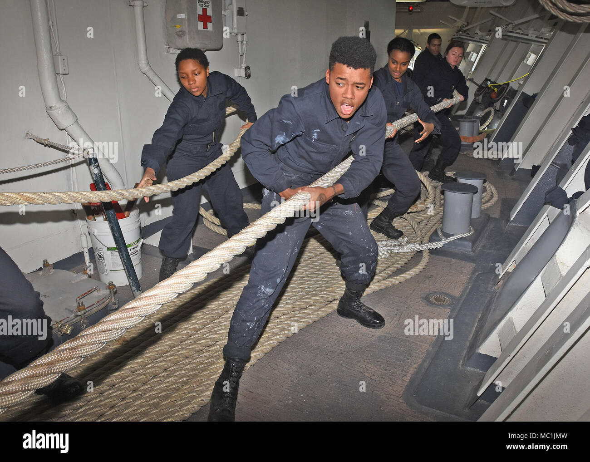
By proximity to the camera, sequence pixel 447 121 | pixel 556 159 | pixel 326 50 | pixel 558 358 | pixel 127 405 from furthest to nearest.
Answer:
1. pixel 326 50
2. pixel 447 121
3. pixel 556 159
4. pixel 127 405
5. pixel 558 358

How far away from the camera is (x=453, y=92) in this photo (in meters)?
5.74

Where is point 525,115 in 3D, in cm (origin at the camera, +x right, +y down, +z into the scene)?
(389, -196, 753)

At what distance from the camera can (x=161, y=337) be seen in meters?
2.80

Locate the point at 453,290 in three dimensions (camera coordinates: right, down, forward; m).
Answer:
(1.18, 0.44, 3.32)

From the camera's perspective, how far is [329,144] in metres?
2.28

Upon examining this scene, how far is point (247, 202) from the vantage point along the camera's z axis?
5.34m

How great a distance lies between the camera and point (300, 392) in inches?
91.4

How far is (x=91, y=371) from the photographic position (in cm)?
252

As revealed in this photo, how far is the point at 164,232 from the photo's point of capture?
3.49m

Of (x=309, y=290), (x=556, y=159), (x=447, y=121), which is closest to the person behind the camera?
(x=309, y=290)

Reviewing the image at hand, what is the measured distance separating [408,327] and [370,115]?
139 cm

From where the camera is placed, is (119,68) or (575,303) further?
(119,68)

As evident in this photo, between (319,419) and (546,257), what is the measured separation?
1.55 meters

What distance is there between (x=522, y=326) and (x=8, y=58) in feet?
11.8

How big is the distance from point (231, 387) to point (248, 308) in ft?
1.33

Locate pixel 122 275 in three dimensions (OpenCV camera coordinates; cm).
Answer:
(-135, 35, 349)

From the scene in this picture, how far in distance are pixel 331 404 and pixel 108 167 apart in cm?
249

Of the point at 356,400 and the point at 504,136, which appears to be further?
the point at 504,136

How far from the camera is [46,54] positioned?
313cm

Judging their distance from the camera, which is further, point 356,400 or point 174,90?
point 174,90

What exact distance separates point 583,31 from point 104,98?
599cm

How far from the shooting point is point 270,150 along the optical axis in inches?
88.5
